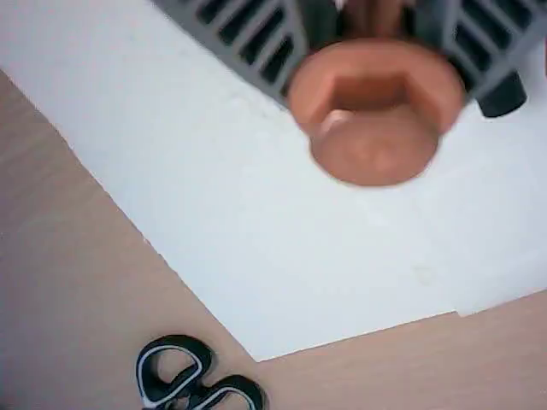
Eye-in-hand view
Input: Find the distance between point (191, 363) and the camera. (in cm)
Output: It's roughly 27.6 cm from the lens.
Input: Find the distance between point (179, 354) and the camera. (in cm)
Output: It's roughly 27.7 cm from the lens.
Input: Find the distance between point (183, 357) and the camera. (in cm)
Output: It's roughly 27.7 cm from the lens.
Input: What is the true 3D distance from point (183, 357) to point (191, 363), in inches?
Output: They're about 0.3 in apart.
